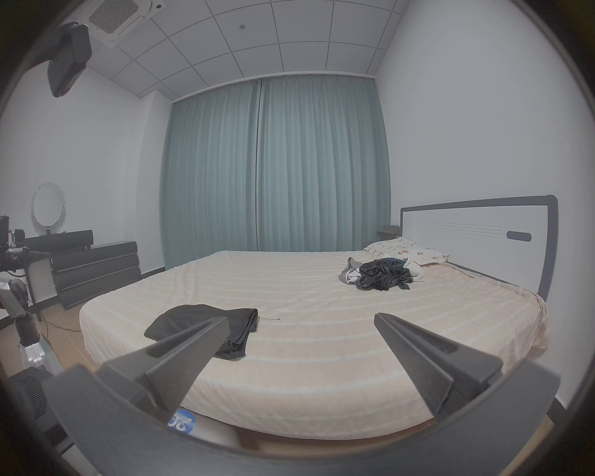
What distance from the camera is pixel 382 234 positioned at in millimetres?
1880

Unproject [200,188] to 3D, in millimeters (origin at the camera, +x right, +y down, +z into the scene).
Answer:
(-1344, -691, 1963)

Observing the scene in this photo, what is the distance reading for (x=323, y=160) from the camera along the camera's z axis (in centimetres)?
184.1

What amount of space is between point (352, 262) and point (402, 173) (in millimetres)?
1394

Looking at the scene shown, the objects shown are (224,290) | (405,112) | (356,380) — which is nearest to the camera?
(356,380)

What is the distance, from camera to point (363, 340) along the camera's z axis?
372 mm

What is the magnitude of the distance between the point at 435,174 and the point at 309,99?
71.99 inches

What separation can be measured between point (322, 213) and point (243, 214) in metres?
0.981

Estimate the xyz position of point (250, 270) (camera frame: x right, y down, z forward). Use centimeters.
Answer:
(-30.6, 21.3, 102.8)

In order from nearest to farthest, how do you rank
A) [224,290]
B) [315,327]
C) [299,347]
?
1. [299,347]
2. [315,327]
3. [224,290]

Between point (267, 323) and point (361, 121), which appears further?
point (361, 121)

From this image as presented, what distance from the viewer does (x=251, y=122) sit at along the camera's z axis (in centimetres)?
182.8

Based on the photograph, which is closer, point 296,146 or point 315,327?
point 315,327

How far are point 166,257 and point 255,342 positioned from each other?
8.655 feet

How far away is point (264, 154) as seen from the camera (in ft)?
6.137

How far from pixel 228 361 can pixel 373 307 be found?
500 mm

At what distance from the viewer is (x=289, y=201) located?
192.7 cm

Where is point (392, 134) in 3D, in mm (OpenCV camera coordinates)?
(1168, -1274, 1587)

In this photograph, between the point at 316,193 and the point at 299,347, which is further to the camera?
the point at 316,193

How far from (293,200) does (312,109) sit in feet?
4.216

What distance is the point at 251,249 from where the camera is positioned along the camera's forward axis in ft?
6.594

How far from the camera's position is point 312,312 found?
0.536 metres

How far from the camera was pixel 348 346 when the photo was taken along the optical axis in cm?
35.3
